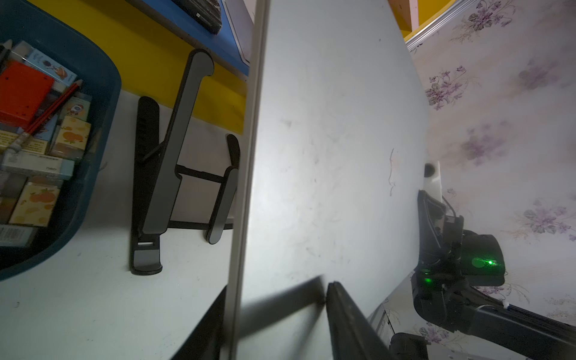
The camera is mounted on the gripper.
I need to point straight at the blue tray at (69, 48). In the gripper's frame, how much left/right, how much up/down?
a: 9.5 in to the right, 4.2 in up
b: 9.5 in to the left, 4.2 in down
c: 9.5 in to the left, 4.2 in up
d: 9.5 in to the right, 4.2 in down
c

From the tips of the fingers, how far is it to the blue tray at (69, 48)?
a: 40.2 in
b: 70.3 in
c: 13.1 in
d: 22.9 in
c

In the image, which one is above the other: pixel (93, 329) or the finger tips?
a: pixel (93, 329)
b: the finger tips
b

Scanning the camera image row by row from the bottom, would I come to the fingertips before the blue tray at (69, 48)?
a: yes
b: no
a

